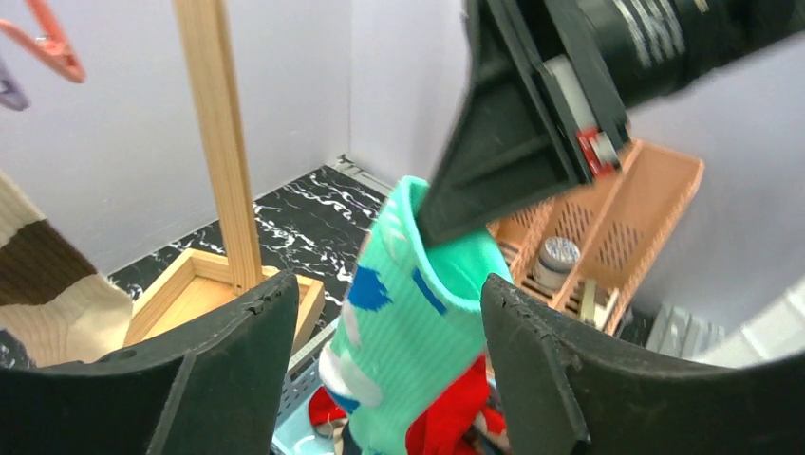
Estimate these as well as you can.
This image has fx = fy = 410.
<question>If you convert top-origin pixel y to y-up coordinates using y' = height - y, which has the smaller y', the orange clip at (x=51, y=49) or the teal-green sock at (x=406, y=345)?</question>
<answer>The teal-green sock.</answer>
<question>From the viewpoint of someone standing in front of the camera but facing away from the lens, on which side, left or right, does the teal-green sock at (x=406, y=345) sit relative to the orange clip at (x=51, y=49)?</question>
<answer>Right.</answer>
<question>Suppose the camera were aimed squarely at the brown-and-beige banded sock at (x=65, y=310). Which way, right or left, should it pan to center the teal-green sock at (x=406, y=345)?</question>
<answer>Right.</answer>
